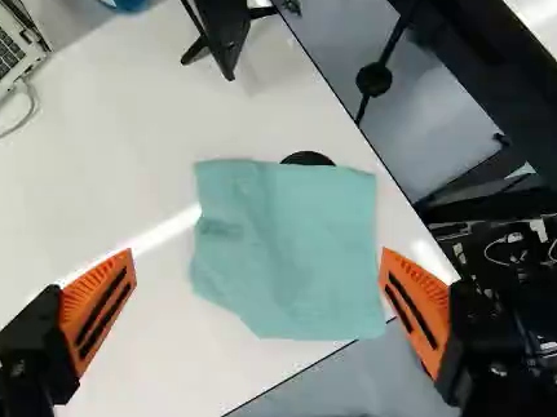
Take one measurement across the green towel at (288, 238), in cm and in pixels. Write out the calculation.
True size ≈ 20.8 cm
Endpoints: (288, 164), (288, 337)
Size in pixels = 337 − 164 = 173 px
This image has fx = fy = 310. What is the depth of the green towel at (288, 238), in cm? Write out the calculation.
Depth = focal length × true size / size in pixels = 310 × 20.8 / 173 = 37.3 cm
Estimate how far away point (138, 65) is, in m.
0.450
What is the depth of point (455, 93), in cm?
117.5
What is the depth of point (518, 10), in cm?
23.5
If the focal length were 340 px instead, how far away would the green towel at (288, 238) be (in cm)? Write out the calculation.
Depth = focal length × true size / size in pixels = 340 × 20.8 / 173 = 40.9 cm
